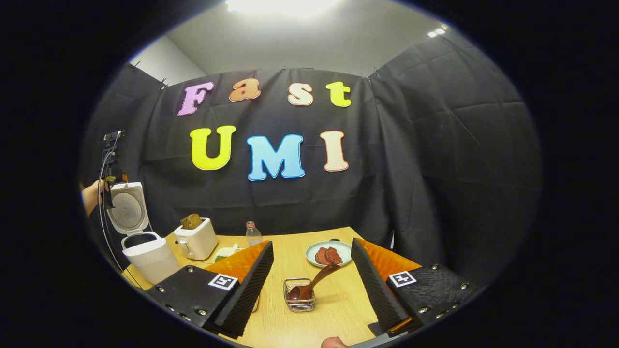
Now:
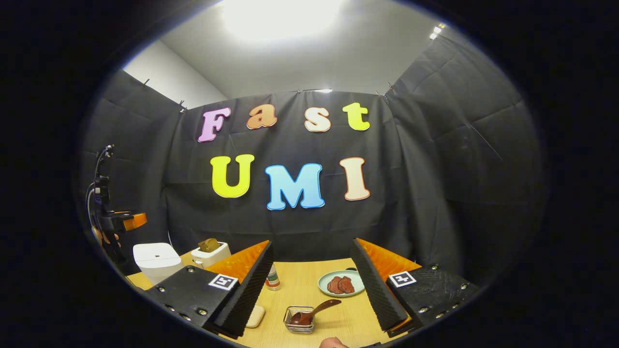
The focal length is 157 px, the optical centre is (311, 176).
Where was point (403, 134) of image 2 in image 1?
[383, 113]
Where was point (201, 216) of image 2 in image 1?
[181, 193]
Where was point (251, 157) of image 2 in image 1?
[233, 128]
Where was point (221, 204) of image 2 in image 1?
[200, 177]
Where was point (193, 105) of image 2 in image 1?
[175, 82]
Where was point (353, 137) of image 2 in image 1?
[334, 112]
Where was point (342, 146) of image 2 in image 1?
[323, 119]
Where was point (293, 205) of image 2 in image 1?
[274, 175]
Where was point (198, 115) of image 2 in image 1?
[180, 90]
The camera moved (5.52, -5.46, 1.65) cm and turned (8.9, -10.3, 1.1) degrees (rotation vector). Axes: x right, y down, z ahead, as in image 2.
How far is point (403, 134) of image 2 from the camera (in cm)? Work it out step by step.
In image 1: (383, 113)
Lens distortion: too large to triangulate
Depth by eye ~ 97.6 cm
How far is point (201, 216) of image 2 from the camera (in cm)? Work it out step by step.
In image 1: (181, 193)
Lens distortion: too large to triangulate
Depth by eye ~ 93.2 cm
